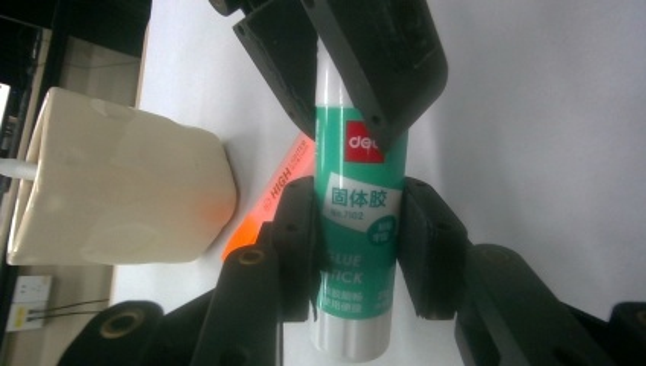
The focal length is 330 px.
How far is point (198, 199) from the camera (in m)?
0.201
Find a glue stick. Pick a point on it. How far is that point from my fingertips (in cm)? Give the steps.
Where the fingertips would meet: at (351, 205), depth ≈ 11.4 cm
Glue stick: at (360, 173), depth ≈ 7.4 cm
Ahead = object depth − fingertip depth = 7.4 − 11.4 = -4.0 cm
Right of the fingertips ≈ -0.1 cm
Down from the fingertips ≈ -1.0 cm
Distance = √(ahead² + right² + down²) = √((-4.0)² + (-0.1)² + (-1.0)²) = 4.1 cm
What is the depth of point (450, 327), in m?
0.118
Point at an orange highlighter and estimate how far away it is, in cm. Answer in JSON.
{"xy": [297, 165], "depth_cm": 17.1}
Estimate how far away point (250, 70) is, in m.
0.253
